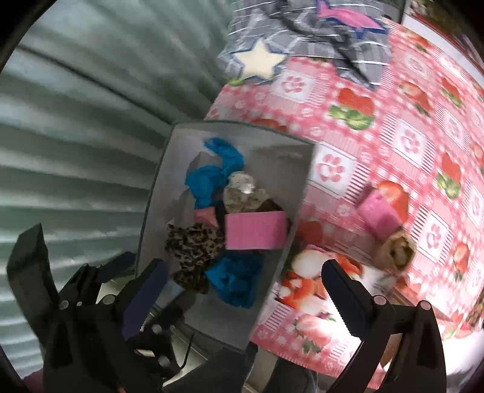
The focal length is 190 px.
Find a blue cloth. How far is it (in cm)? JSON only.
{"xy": [234, 276], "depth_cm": 26.4}
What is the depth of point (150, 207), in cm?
27.0
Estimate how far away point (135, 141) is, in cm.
59.0
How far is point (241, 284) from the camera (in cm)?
26.2
